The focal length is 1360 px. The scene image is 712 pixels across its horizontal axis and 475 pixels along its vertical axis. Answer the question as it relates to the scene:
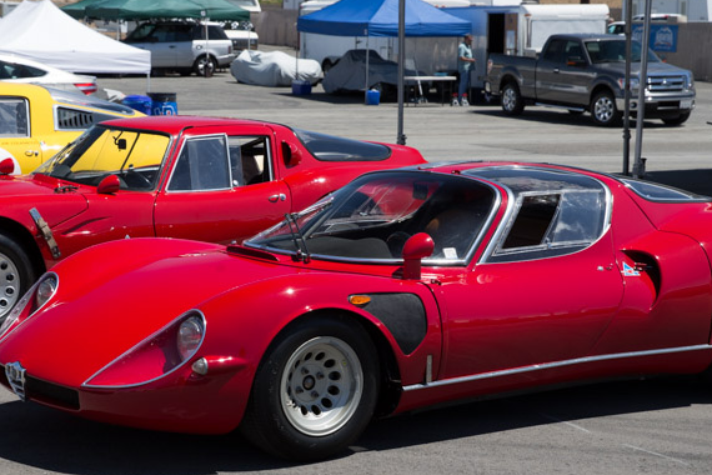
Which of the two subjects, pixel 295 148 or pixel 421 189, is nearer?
pixel 421 189

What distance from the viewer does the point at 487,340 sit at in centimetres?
617

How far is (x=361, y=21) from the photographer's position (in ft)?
99.3

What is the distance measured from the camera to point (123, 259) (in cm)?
645

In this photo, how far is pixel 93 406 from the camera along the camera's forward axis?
5.50m

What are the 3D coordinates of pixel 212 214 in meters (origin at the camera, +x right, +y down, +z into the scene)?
(-0.94, -0.15, 8.89)

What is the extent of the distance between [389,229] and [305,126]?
20229 mm

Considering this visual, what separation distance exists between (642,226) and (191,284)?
2383mm

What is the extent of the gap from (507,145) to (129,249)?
54.6 ft

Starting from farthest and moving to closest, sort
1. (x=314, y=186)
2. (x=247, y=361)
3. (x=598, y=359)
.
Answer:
(x=314, y=186) > (x=598, y=359) > (x=247, y=361)

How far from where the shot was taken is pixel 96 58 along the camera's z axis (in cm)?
2598

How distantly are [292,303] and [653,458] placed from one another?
1771mm

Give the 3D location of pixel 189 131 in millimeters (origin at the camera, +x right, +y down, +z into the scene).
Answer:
(-1092, -693, 8904)

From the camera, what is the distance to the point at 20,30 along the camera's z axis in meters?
26.0

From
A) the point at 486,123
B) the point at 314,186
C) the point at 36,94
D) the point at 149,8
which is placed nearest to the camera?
the point at 314,186

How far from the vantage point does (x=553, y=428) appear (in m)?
6.55

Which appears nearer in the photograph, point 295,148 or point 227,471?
point 227,471

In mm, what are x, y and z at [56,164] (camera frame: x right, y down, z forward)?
(-2000, -492, 9021)

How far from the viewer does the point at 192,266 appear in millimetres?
6066

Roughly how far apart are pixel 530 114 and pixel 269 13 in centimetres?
2936

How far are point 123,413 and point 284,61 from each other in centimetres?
3347

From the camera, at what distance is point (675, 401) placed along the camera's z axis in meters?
7.14

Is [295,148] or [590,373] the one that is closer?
[590,373]
